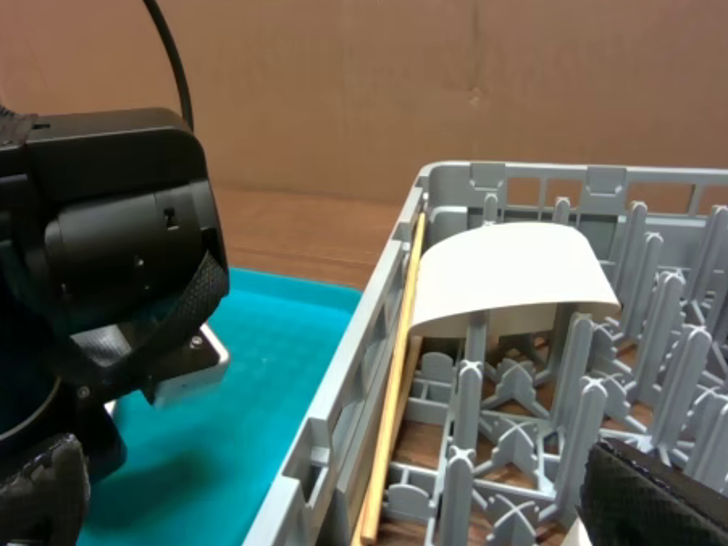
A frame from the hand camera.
The picture puts the spot at pixel column 493, row 436 at a depth of 30.5 cm.
Of the spot at pixel column 396, row 121 and the spot at pixel column 157, row 514, nearest the camera position is the spot at pixel column 157, row 514.
The camera sees the spot at pixel column 49, row 359 at a depth of 18.8 cm.
The camera sees the spot at pixel column 251, row 341 at a depth of 41.4 cm.
The z-distance from the camera to the spot at pixel column 207, row 110 is 69.1 cm.
